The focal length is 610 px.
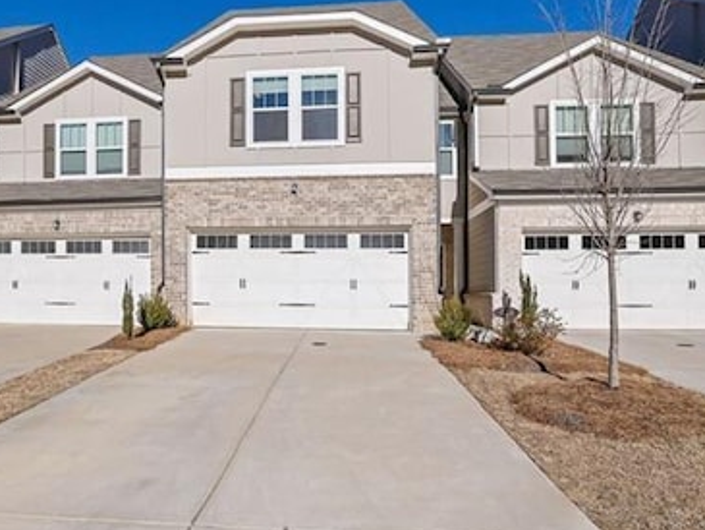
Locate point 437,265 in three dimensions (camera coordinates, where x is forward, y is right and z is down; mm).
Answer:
(13958, 1861, 22)

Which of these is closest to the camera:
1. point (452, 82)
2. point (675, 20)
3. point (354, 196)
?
point (354, 196)

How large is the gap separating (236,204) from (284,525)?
1089 centimetres

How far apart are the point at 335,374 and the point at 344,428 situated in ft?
8.75

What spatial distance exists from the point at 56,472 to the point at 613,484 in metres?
4.27

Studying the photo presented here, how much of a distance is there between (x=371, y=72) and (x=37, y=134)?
9.85 meters

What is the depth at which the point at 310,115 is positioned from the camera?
1420cm

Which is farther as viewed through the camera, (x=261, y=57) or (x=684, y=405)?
(x=261, y=57)

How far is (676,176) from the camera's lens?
15.4 m

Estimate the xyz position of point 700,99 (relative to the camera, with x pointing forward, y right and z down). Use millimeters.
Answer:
(16666, 8872, -4250)

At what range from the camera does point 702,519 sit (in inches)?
162

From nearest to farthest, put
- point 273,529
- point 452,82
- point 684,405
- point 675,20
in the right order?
point 273,529, point 684,405, point 452,82, point 675,20

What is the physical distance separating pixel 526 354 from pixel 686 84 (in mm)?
10143

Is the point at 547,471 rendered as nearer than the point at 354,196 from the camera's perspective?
Yes

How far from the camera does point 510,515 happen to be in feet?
13.6

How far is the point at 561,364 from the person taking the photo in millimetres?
9767

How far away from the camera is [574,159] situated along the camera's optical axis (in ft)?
54.3

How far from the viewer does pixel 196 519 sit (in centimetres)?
390

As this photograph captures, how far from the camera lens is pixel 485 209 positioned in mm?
15623

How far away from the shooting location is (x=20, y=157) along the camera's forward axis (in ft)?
55.3

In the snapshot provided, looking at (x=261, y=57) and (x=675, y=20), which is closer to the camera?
(x=261, y=57)

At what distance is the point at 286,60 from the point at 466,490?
1177 centimetres

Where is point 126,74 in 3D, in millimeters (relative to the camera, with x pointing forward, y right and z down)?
(18320, -6980, -5854)
